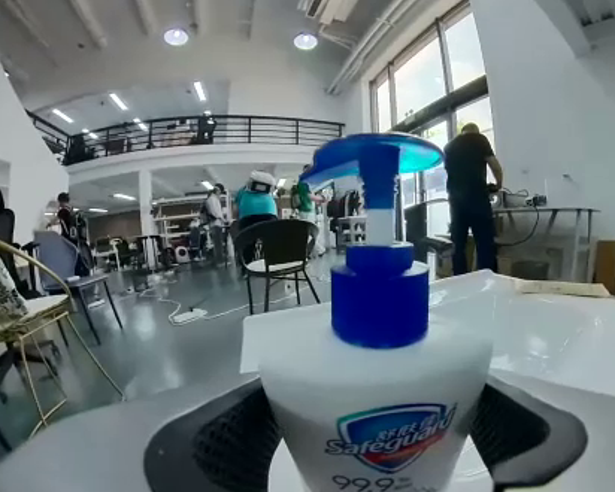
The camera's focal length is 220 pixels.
what depth is pixel (469,249) at
Looks like 1.86 meters.
From where this photo was taken, how far away is pixel (281,148)?
Approximately 5.59 meters.
Tell me: pixel (466,96) or pixel (190,158), which is nearer the camera?
Going with pixel (466,96).
does the camera sit more than 2 meters from pixel (260,206)
Yep
